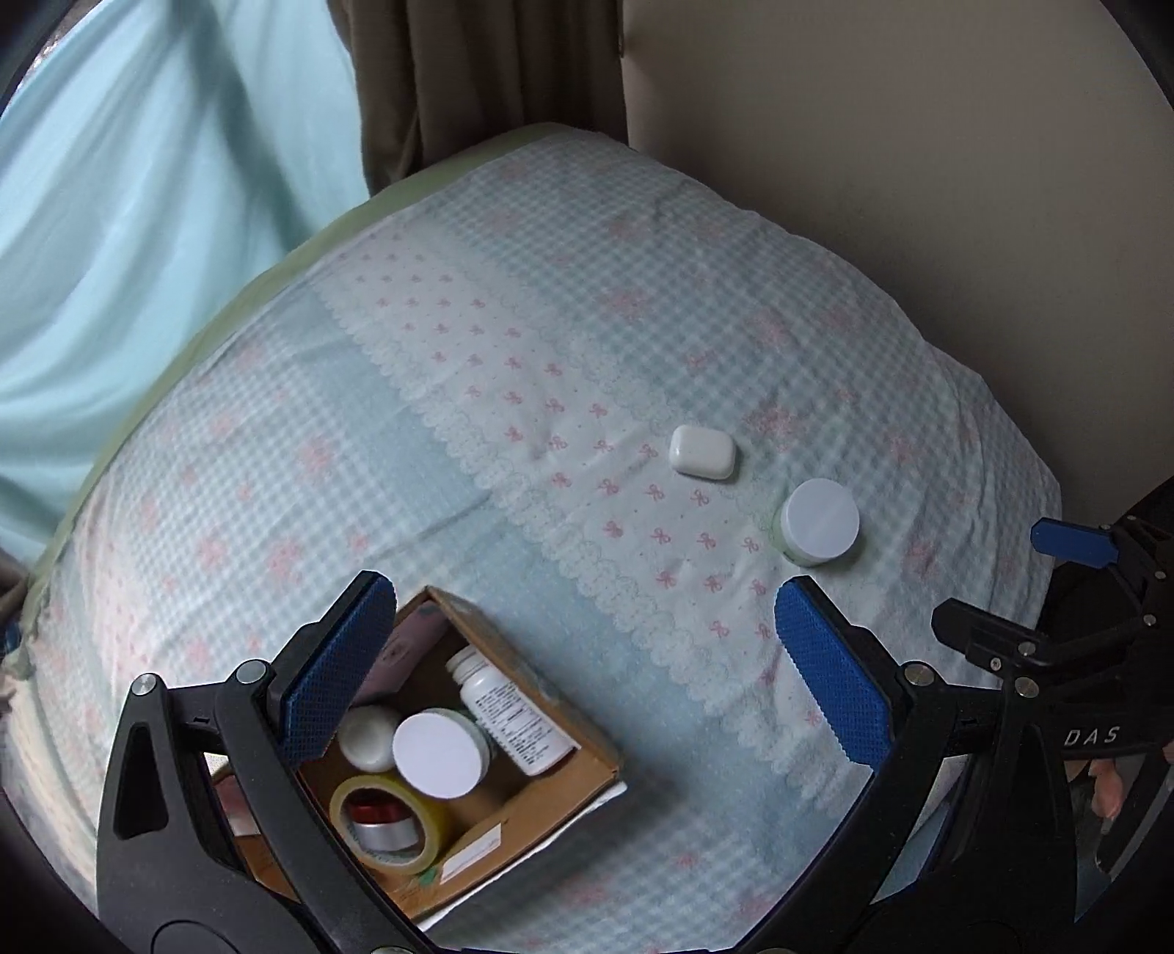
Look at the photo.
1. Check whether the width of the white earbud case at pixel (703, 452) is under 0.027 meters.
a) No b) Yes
a
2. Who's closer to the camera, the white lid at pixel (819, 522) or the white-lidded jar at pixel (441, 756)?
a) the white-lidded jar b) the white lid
a
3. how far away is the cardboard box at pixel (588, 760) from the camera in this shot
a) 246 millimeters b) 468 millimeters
a
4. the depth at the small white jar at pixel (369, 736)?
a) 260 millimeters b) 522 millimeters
a
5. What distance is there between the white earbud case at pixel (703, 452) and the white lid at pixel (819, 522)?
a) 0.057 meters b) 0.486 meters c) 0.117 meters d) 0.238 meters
c
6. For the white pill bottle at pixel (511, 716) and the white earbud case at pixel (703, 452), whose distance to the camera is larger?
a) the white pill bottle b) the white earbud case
b
